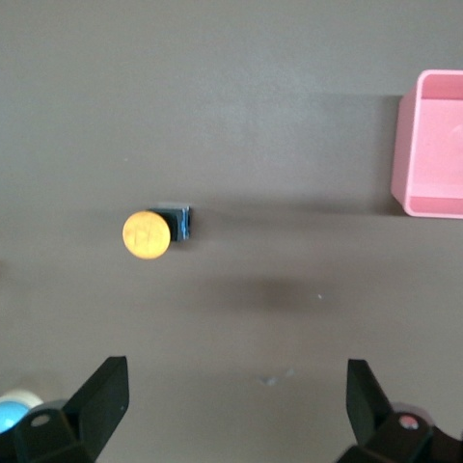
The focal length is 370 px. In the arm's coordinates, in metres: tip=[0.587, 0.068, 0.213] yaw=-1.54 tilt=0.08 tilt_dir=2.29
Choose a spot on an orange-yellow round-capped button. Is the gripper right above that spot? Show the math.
Orange-yellow round-capped button: at (146, 235)
Going straight down, the gripper lands at: (266, 255)
Error right in the image: about -0.092 m
Error up in the image: about 0.035 m
Image right, in the arm's axes = (cos(yaw), sin(yaw)) = (cos(-1.54), sin(-1.54)) = (0.031, -1.000)
Image up, in the arm's axes = (-sin(yaw), cos(yaw)) = (1.000, 0.031)
Move = error right * image right + error up * image up = -0.092 * (0.031, -1.000) + 0.035 * (1.000, 0.031) = (0.032, 0.093) m
Goal = tip + move = (0.587, 0.068) + (0.032, 0.093) = (0.619, 0.161) m
Length of the move = sqrt(0.032^2 + 0.093^2) = 0.098 m
Lined up (within 0.02 m)? 0.098 >= 0.02, so no
